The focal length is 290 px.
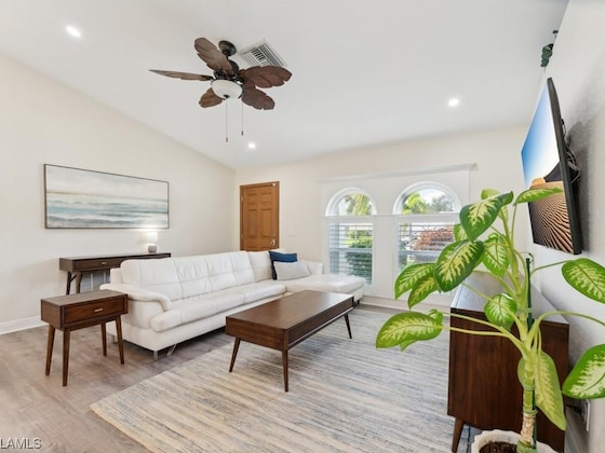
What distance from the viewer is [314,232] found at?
519 cm

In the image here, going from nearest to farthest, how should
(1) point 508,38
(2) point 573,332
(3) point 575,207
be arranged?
(3) point 575,207, (2) point 573,332, (1) point 508,38

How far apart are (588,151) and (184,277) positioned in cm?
361

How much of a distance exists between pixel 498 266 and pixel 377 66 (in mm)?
2419

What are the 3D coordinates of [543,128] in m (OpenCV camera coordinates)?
(1.27, -0.51, 1.48)

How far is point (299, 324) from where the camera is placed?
236 cm

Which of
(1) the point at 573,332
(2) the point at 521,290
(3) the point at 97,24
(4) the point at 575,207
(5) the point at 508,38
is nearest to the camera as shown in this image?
(2) the point at 521,290

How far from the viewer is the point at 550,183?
4.70ft

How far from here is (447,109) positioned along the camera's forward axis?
10.8 ft

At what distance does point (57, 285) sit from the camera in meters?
3.96

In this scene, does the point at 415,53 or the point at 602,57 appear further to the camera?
the point at 415,53

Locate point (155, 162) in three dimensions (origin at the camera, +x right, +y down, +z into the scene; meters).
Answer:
(-2.46, -1.08, 4.96)

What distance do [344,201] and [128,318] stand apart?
3542mm

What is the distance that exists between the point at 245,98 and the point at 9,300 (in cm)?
374

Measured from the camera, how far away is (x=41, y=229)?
151 inches

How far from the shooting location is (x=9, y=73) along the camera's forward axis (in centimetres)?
357

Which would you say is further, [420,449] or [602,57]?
[420,449]

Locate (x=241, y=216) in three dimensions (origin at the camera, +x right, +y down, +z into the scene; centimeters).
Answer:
(-128, -22, 621)

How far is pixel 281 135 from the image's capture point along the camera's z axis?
4.50m

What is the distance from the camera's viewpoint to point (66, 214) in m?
4.01

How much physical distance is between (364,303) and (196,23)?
4199 mm

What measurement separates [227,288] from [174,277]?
74 centimetres

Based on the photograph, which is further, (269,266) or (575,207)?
(269,266)
